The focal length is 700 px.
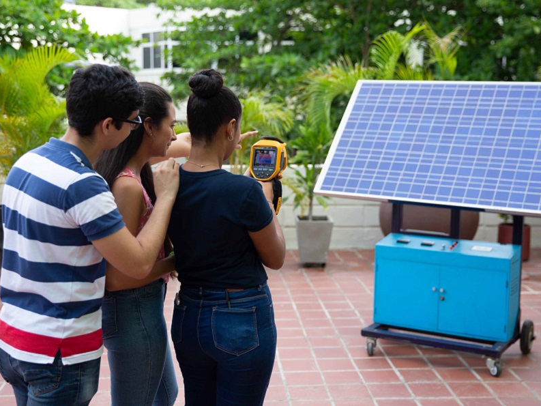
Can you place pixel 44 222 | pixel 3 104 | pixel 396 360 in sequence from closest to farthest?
pixel 44 222 < pixel 396 360 < pixel 3 104

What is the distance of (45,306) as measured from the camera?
6.07ft

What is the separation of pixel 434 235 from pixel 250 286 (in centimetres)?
301

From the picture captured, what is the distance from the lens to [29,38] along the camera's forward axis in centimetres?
781

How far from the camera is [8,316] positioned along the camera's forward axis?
190cm

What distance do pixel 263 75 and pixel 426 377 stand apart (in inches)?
260

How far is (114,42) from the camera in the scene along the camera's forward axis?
27.1ft

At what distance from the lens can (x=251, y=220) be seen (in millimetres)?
2064

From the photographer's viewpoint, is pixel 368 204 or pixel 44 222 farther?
pixel 368 204

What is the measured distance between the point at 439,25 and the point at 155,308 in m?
8.54

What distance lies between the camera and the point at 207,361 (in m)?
2.23

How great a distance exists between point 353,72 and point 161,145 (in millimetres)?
5389

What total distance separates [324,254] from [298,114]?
2.90 m

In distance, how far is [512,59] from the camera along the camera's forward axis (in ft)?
33.0

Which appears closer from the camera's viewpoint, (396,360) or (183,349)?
(183,349)

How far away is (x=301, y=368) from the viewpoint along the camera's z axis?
434 centimetres

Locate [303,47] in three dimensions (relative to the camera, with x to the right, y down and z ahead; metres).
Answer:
(0.51, -2.39, 10.69)

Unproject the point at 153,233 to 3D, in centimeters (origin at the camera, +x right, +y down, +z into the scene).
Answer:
(-33, 8, 196)

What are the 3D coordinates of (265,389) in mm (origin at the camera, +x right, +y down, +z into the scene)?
(-17, 595, 2225)

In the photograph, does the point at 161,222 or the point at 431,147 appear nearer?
the point at 161,222

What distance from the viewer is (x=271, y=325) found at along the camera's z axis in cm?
220

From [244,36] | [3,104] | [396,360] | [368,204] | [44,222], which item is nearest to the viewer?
[44,222]

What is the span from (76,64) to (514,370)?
6.80 m
